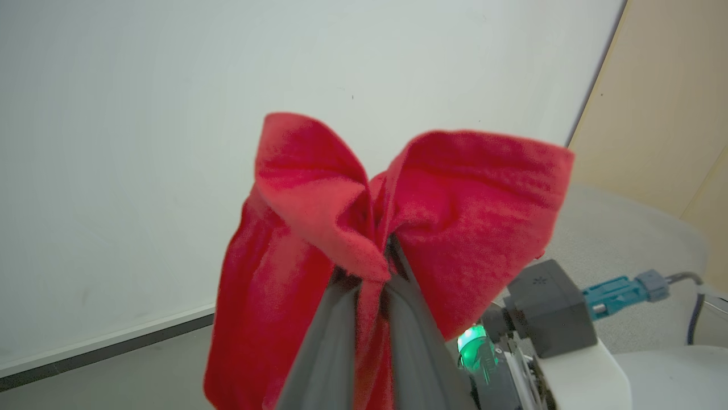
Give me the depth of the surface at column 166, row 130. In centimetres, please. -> 51.1 cm.
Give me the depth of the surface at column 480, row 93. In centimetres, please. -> 95.7 cm.
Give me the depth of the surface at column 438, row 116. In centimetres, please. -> 89.3 cm.
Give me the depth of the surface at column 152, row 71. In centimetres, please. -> 46.3 cm.
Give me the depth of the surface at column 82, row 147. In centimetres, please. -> 44.9 cm.
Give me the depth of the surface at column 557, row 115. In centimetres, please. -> 133.6 cm.
